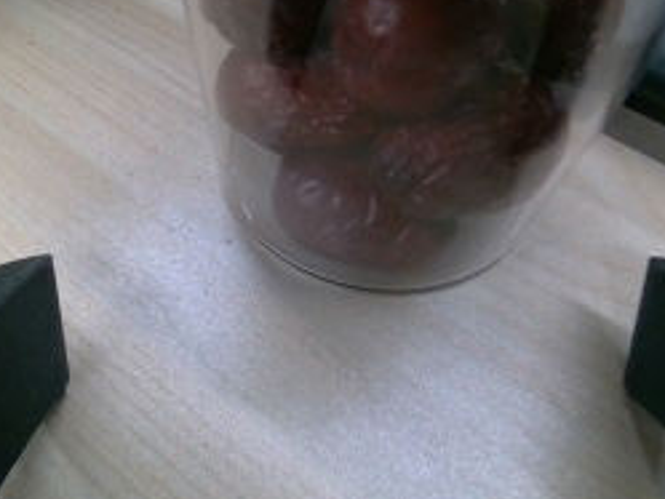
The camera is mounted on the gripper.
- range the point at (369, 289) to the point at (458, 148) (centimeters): 4.3
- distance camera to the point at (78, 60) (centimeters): 12.5
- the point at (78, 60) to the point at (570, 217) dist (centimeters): 10.8
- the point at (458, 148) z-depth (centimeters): 6.6
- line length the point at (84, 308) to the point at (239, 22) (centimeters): 6.2
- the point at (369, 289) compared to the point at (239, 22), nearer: point at (239, 22)
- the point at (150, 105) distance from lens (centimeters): 12.0
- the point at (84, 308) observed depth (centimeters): 10.0
